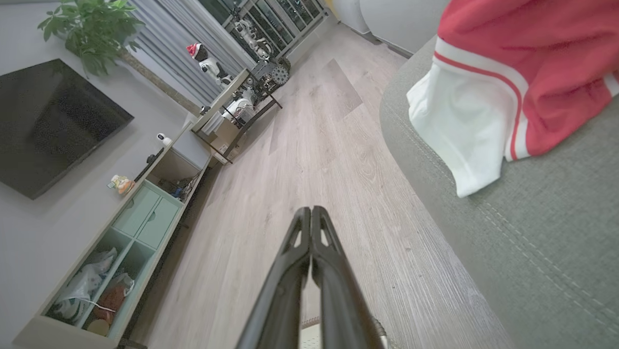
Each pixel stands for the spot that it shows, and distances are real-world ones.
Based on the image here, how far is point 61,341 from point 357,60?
2274 millimetres

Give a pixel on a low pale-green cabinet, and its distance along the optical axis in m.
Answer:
(138, 220), 1.597 m

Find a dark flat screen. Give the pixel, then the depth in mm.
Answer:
[41,123], 1698 mm

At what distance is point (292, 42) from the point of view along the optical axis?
145.30 inches

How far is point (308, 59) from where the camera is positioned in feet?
10.03

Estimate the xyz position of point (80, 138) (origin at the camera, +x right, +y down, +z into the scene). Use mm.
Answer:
(-1714, -267, 1866)

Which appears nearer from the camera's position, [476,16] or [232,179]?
[476,16]

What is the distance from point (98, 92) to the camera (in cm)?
222.5

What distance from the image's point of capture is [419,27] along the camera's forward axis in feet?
2.50

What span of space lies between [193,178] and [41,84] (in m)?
1.29

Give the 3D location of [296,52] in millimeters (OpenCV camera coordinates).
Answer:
(-182, -1734, 3619)

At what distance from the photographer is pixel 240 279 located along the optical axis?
1068 millimetres

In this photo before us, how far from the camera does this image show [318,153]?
4.283ft

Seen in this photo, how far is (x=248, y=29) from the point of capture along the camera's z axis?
3.03 m

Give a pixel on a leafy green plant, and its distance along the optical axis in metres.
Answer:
(92, 26), 2.237 metres

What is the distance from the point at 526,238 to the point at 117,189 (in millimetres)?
2395

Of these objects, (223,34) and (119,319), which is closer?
(119,319)

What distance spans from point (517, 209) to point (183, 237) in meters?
2.23

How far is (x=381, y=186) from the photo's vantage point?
0.83m

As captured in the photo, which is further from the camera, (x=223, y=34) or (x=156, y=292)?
(x=223, y=34)
